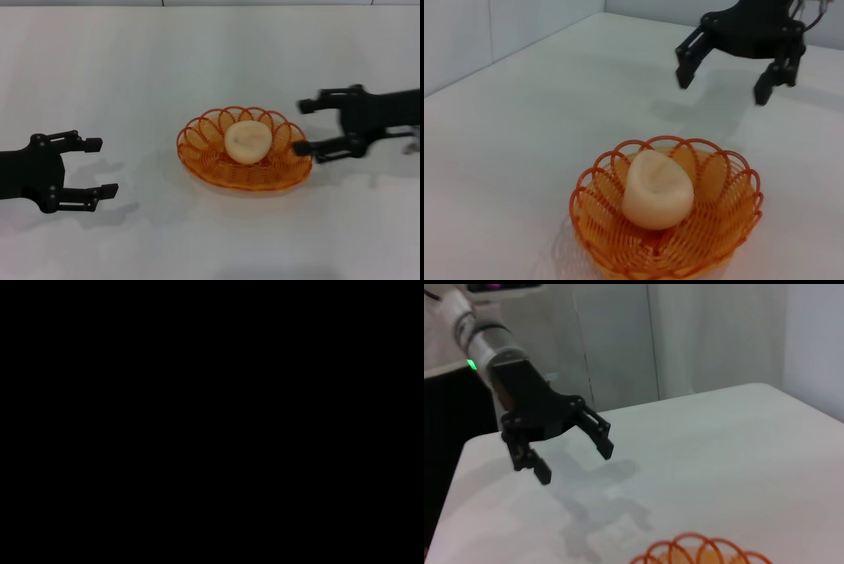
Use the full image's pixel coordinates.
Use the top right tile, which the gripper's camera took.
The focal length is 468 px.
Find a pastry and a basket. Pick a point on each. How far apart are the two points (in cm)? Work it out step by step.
Pastry: at (657, 188), depth ≈ 34.6 cm
Basket: at (730, 221), depth ≈ 34.6 cm
Gap across the image ≈ 5.8 cm
Depth gap = 34.6 − 34.6 = 0.0 cm
Distance = √(gap across the image² + depth gap²) = √(5.8² + 0.0²) = 5.8 cm
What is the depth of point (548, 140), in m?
0.478
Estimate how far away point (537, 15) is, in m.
0.741
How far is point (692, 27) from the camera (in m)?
0.884
